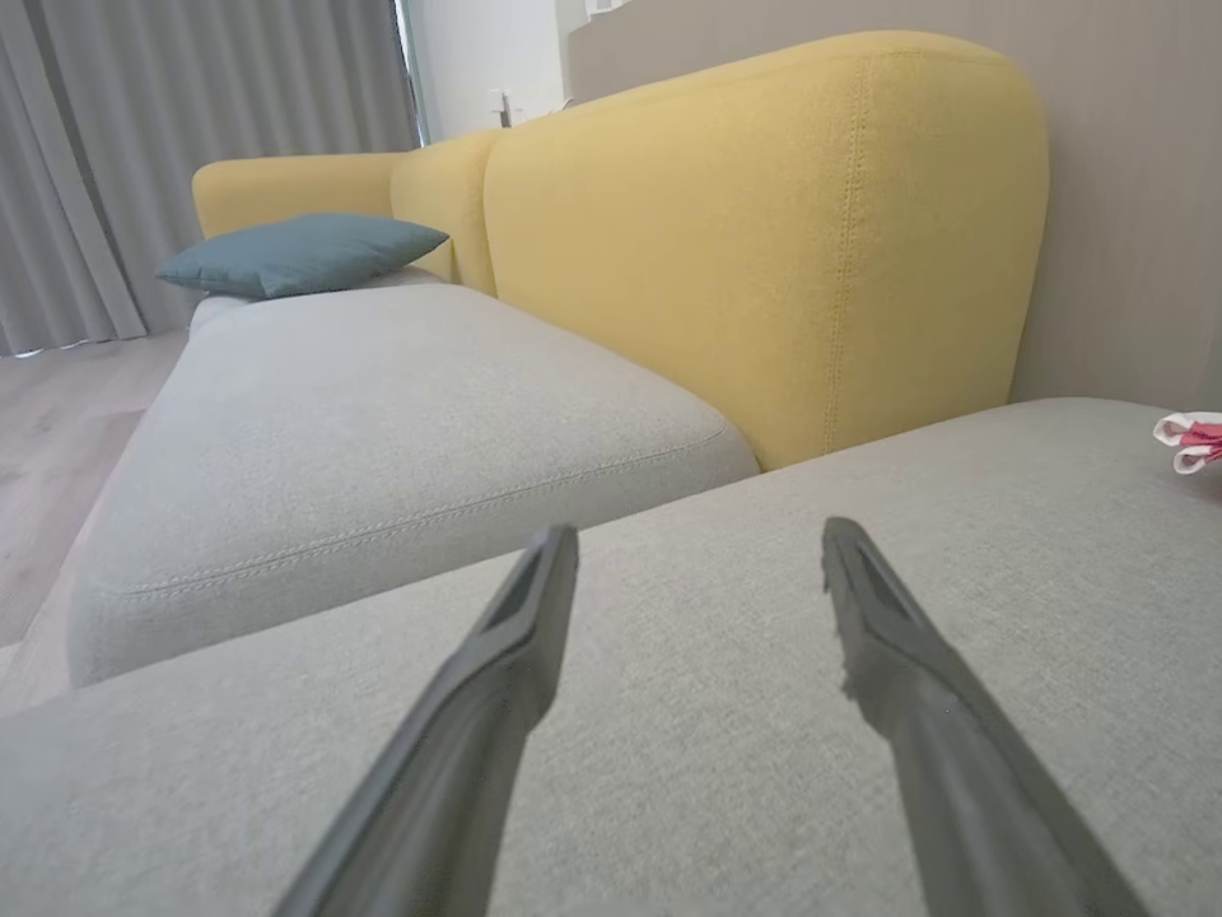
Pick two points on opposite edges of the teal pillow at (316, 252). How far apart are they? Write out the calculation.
Actual span ≈ 66.1 cm
Opposite edges: (158, 273), (447, 236)
Span in the image = √((447 − 158)² + (273 − 236)²) = 291 px
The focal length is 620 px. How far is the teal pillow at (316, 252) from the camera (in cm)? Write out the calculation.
Distance = focal length × actual span / span in the image = 620 × 66.1 / 291 = 140.8 cm
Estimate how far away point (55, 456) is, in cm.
145.6
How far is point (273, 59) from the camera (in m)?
2.628
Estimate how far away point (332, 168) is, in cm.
223.7
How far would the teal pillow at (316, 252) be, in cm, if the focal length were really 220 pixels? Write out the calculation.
Distance = focal length × actual span / span in the image = 220 × 66.1 / 291 = 50.0 cm
